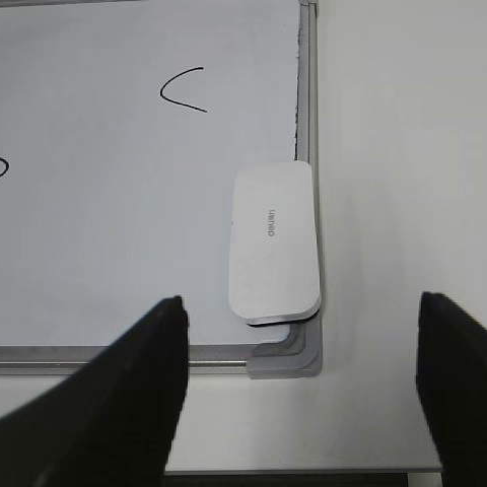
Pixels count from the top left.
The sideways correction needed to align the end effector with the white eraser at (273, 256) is 1.5 cm left.
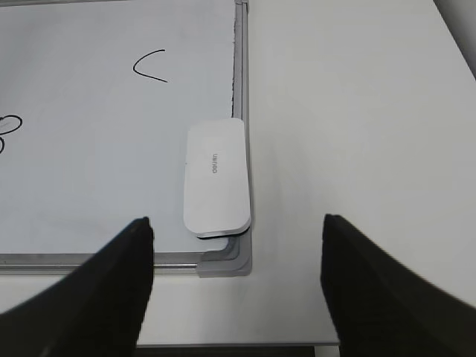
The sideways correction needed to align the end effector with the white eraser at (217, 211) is 1.3 cm left.
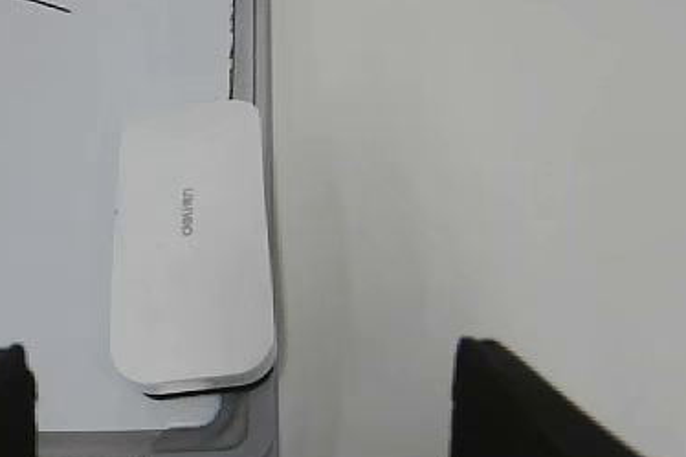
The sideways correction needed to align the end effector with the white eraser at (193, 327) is 1.3 cm left.
